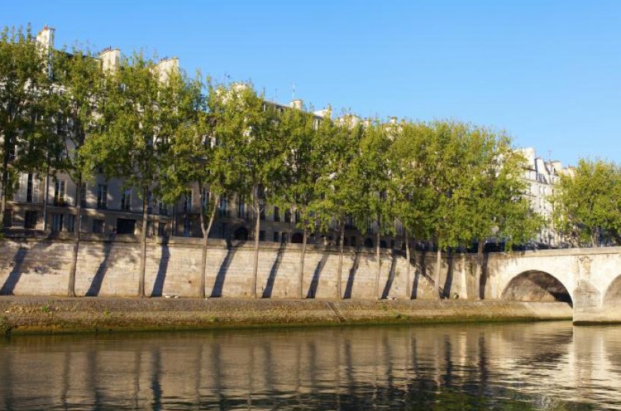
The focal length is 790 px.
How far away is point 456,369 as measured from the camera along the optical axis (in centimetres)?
3372

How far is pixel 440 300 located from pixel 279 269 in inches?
594

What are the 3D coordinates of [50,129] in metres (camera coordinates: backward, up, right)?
(-55.25, 5.28, -18.14)

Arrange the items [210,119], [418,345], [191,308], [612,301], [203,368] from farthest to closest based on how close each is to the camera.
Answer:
[612,301]
[210,119]
[191,308]
[418,345]
[203,368]

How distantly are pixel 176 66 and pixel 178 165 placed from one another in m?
18.8

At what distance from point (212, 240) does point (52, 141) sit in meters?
18.2

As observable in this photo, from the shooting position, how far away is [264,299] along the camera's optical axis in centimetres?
5985

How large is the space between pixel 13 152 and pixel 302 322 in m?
24.3

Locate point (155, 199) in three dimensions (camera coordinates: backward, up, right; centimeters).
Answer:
(-6323, 51, -1237)

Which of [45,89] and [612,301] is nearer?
[45,89]

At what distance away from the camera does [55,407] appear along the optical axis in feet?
74.2

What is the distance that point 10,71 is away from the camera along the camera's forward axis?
5359 centimetres

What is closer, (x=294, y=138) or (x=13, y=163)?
(x=13, y=163)

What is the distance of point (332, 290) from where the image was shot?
77.7m

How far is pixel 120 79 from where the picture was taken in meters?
58.0

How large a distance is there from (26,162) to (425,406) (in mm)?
39529

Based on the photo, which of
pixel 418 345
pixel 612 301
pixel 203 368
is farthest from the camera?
pixel 612 301

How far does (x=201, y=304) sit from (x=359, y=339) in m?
12.2

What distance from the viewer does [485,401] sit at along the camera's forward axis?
81.5 ft

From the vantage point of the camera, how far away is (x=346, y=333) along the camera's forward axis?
176 ft

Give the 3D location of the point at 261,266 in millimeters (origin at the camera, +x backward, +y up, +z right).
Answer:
(-72349, -5550, -4445)

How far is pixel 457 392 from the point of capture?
87.8ft
